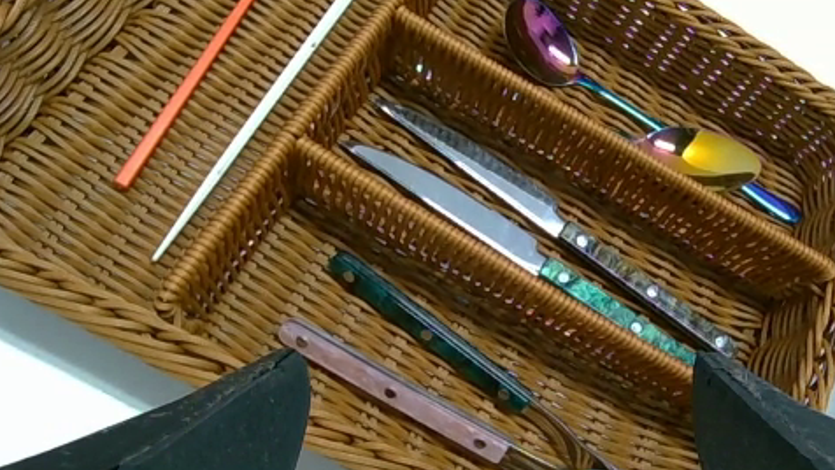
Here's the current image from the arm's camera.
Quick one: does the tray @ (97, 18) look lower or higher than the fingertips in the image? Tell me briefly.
The tray @ (97, 18) is higher in the image.

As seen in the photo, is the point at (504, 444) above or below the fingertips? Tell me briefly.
The point at (504, 444) appears below the fingertips in the photo.

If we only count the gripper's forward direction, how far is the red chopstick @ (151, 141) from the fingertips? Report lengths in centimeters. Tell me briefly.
The remaining forward travel before the fingers are even with the red chopstick @ (151, 141) is 17.1cm.

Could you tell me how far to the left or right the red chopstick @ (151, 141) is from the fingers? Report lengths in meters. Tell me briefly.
Lining my fingers up with the red chopstick @ (151, 141) takes a sideways move of 0.168m left.

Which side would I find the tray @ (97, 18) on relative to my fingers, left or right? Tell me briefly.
Aligning the TCP with the tray @ (97, 18) requires a shift to the left.

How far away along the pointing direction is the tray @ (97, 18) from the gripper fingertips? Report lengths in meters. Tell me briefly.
The tray @ (97, 18) lies ahead of the gripper tips, along the gripper axis, by 0.210m.

